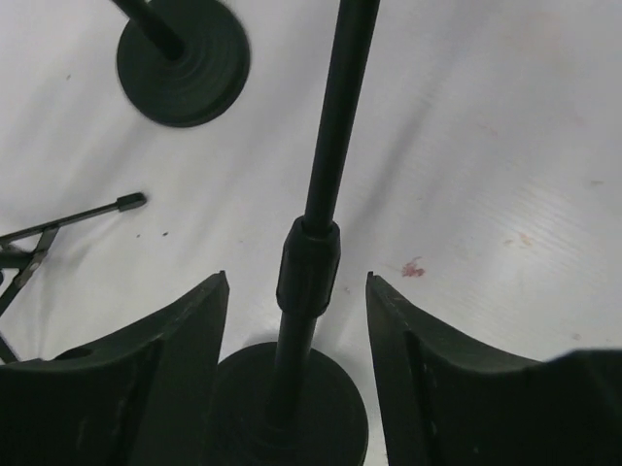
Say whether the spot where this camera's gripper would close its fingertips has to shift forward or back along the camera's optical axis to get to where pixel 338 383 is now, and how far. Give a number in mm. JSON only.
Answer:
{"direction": "forward", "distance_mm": 106}

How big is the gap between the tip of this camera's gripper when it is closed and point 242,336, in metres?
0.156

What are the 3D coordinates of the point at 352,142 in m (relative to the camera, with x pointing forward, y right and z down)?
(0.284, 0.029, -0.071)

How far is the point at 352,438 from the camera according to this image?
242 mm

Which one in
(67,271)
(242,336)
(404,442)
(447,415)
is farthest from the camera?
(67,271)

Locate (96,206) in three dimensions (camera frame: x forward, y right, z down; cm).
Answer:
(31.3, -18.0, -2.6)

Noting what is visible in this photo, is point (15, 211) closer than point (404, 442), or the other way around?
point (404, 442)

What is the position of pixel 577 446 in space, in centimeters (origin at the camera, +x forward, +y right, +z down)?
(3.6, 2.5, 2.0)

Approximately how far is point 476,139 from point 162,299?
0.870ft

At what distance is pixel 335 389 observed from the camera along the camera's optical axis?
0.252 meters

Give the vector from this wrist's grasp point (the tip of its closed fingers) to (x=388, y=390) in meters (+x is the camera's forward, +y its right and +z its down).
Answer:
(-0.042, 0.027, 0.024)

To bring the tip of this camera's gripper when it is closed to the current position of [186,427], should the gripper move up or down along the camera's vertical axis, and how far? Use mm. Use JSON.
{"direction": "down", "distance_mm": 32}

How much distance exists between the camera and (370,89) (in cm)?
28.4

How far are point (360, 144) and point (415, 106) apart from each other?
0.049 metres

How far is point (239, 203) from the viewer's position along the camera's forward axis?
0.966 feet

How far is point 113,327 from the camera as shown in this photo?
30.4 cm

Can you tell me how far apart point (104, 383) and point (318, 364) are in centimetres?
20.9

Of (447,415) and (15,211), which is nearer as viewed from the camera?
(447,415)

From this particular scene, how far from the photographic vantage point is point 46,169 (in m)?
0.323

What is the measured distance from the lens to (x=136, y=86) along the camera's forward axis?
0.299 meters

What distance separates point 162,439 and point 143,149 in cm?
27.5

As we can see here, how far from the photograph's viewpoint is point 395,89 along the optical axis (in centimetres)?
28.2

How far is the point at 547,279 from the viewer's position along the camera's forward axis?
10.13 inches

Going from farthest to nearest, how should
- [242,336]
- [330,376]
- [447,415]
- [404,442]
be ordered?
[242,336] → [330,376] → [404,442] → [447,415]

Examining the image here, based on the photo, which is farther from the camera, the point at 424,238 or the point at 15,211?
the point at 15,211

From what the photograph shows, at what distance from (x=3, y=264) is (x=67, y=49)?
0.191 m

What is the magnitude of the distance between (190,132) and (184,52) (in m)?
0.060
